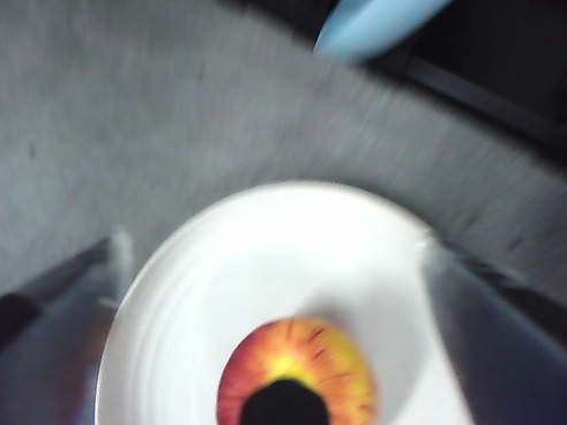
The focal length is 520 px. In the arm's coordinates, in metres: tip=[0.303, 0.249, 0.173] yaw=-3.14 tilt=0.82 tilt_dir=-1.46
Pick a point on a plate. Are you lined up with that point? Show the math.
Plate: pixel (199, 310)
Where the gripper would land if it went straight down: (306, 322)
Gap right in the picture ≈ -0.059 m
Gap up in the picture ≈ 0.006 m
Picture right, in the arm's axes = (cos(yaw), sin(yaw)) = (cos(-3.14), sin(-3.14)) = (-1.000, -0.002)
Picture up, in the arm's axes = (-sin(yaw), cos(yaw)) = (0.002, -1.000)
Move = gap right × picture right + gap up × picture up = -0.059 × (-1.000, -0.002) + 0.006 × (0.002, -1.000) = (0.059, -0.006) m
Goal = tip + move = (0.303, 0.249) + (0.059, -0.006) = (0.362, 0.243) m
Length of the move = √(0.059² + (-0.006)²) = 0.059 m
Lined up (within 0.02 m)? 0.059 ≥ 0.02, so no
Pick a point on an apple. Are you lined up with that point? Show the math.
Apple: pixel (296, 373)
Where the gripper would land if it went straight down: (306, 322)
Gap right in the picture ≈ -0.002 m
Gap up in the picture ≈ -0.027 m
Picture right, in the arm's axes = (cos(yaw), sin(yaw)) = (cos(-3.14), sin(-3.14)) = (-1.000, -0.002)
Picture up, in the arm's axes = (-sin(yaw), cos(yaw)) = (0.002, -1.000)
Move = gap right × picture right + gap up × picture up = -0.002 × (-1.000, -0.002) + (-0.027) × (0.002, -1.000) = (0.002, 0.027) m
Goal = tip + move = (0.303, 0.249) + (0.002, 0.027) = (0.305, 0.276) m
Length of the move = √(0.002² + 0.027²) = 0.027 m
Lined up (within 0.02 m)? 0.027 ≥ 0.02, so no
